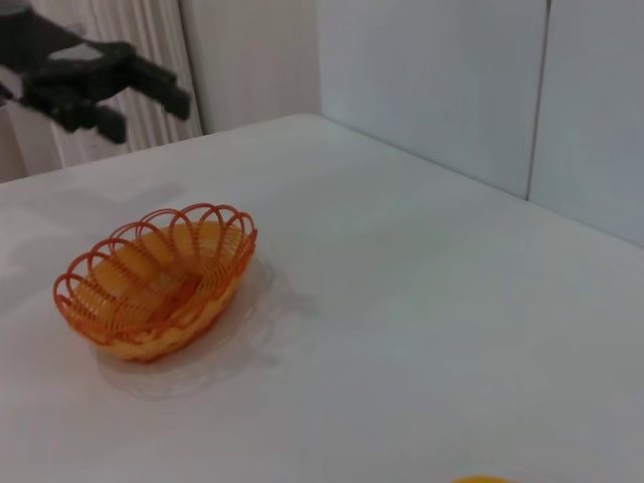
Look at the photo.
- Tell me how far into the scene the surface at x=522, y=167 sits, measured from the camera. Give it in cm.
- 59.5 centimetres
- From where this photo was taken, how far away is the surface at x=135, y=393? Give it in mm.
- 391 millimetres
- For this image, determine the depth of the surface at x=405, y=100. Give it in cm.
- 72.5 centimetres
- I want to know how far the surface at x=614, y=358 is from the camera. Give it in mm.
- 389 millimetres
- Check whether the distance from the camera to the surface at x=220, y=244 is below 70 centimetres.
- yes
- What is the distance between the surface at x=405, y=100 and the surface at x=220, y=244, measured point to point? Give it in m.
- 0.340 metres
